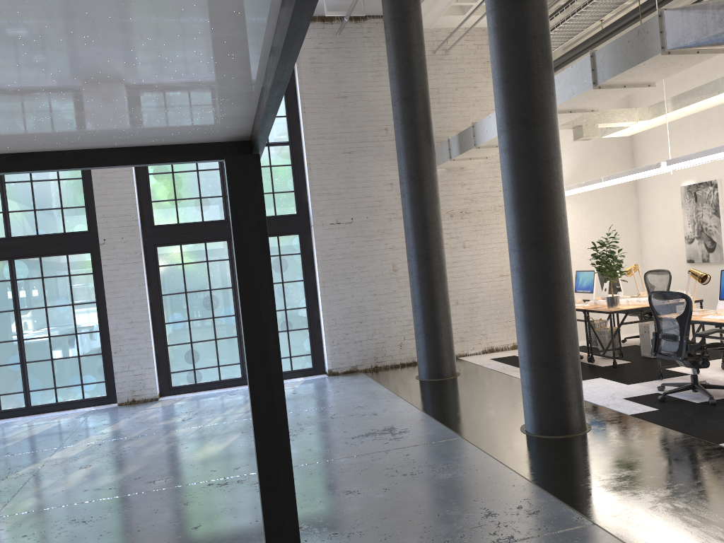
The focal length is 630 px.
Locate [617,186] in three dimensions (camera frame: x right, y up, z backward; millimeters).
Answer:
(4320, 1604, -10596)

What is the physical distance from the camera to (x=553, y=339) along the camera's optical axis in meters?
5.36

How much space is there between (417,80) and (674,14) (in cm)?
408

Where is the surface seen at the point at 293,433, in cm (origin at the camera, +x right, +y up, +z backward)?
(-70, -155, -640)

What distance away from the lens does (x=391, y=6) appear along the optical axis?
831 centimetres

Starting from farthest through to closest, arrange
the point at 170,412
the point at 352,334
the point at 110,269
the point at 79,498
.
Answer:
the point at 352,334 → the point at 110,269 → the point at 170,412 → the point at 79,498

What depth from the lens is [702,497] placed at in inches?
153

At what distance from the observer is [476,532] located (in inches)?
146

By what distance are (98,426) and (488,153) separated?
6239 mm

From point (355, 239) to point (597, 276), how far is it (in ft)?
13.8

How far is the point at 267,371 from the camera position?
2864mm

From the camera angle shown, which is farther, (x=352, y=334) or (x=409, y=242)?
(x=352, y=334)

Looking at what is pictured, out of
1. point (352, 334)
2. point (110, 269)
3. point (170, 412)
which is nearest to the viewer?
point (170, 412)

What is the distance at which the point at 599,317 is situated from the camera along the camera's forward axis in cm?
1053

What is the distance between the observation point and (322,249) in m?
9.46

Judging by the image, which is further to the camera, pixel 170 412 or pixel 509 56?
pixel 170 412

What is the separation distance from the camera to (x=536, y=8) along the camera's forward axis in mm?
5304

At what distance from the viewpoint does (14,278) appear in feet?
28.8

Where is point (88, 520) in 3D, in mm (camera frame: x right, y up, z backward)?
(-1988, -1733, -4549)

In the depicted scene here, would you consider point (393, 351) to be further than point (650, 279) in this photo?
No

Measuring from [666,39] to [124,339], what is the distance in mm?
7469

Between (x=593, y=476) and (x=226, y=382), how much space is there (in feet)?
20.4

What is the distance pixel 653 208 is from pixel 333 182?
530 centimetres
